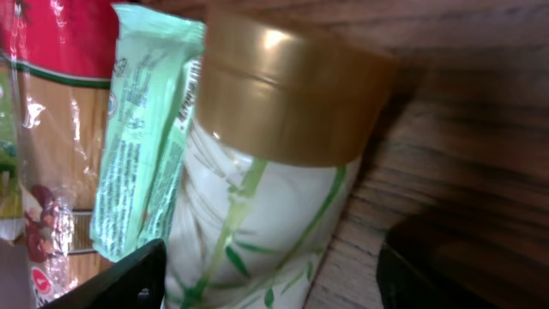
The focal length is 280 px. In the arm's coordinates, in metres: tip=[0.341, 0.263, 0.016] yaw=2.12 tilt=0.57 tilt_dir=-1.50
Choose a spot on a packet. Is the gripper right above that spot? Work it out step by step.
Packet: pixel (159, 44)
Spot straight below the gripper: (271, 255)
Error right in the picture ≈ -0.060 m
Error up in the picture ≈ 0.075 m
Picture right, in the arm's axes = (cos(yaw), sin(yaw)) = (cos(2.12), sin(2.12)) = (-0.522, 0.853)
Picture up, in the arm's axes = (-sin(yaw), cos(yaw)) = (-0.853, -0.522)
Move = error right * picture right + error up * picture up = -0.060 * (-0.522, 0.853) + 0.075 * (-0.853, -0.522) = (-0.033, -0.090) m
New position = tip + move = (0.341, 0.263) + (-0.033, -0.090) = (0.308, 0.173) m
Length of the move = sqrt((-0.033)^2 + (-0.090)^2) = 0.096 m
Lined up (within 0.02 m)? 0.096 >= 0.02, so no
